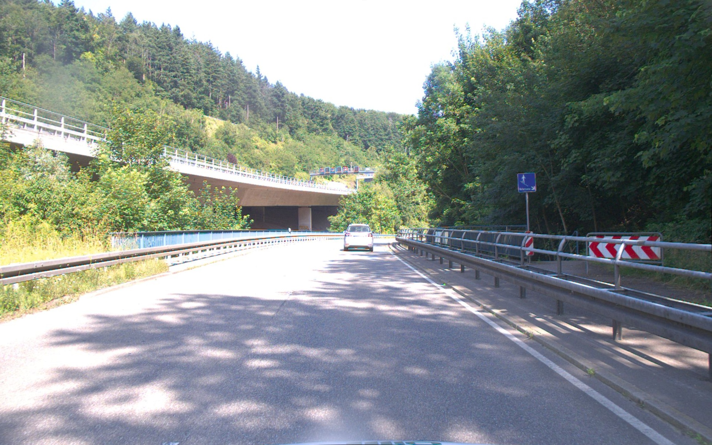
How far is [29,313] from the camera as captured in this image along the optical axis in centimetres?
958

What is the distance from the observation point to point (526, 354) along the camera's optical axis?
708cm

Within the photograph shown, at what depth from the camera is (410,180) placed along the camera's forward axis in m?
46.0

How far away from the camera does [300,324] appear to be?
905cm

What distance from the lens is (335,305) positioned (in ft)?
36.4

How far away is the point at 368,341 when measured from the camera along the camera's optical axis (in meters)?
7.76

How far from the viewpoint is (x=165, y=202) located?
83.9 ft

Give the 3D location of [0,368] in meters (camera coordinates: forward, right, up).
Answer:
(6.16, -3.72, -1.47)

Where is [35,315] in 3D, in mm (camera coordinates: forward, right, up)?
(9551, -5202, -1461)

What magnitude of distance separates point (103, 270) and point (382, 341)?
8523 mm

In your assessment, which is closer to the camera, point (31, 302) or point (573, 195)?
point (31, 302)

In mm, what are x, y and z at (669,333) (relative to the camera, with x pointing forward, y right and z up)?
(5688, 2924, -1042)

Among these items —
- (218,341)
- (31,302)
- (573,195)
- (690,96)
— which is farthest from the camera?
(573,195)

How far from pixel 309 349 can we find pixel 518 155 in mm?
20452

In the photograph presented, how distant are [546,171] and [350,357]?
19.4 meters

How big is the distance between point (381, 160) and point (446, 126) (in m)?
5.98

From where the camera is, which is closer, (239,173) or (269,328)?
(269,328)

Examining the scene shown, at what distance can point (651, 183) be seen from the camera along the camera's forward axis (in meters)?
18.6

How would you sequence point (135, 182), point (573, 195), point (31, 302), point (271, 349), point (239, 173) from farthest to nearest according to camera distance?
point (239, 173) > point (573, 195) > point (135, 182) > point (31, 302) > point (271, 349)

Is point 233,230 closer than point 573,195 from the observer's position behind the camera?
No

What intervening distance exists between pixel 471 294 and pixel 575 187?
675 inches

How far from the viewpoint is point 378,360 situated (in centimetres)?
669

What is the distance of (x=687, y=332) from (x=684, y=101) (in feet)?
26.9
